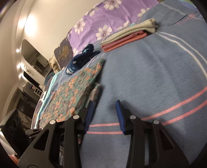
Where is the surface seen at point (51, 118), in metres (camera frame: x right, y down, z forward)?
(-0.210, 0.147, 0.249)

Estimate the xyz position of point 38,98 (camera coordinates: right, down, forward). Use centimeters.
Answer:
(-416.9, 108.8, 379.1)

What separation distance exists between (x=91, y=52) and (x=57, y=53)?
4.032 feet

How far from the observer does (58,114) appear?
0.759ft

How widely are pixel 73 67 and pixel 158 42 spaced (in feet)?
1.440

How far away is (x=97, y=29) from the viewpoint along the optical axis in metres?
0.856

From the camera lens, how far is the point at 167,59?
0.308 feet

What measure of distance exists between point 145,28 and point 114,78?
18.7cm

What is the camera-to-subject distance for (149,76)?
0.110 m

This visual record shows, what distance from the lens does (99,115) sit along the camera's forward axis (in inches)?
5.53

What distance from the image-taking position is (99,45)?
0.582 m

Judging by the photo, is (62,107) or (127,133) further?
(62,107)

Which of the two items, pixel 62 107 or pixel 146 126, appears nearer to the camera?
pixel 146 126

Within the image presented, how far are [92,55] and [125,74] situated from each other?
1.244 ft

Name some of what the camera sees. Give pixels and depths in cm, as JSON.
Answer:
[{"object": "blue striped bedspread", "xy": [155, 80], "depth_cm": 9.8}]

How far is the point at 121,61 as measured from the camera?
0.191m

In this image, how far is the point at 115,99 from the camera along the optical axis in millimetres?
137

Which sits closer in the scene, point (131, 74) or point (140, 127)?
point (140, 127)
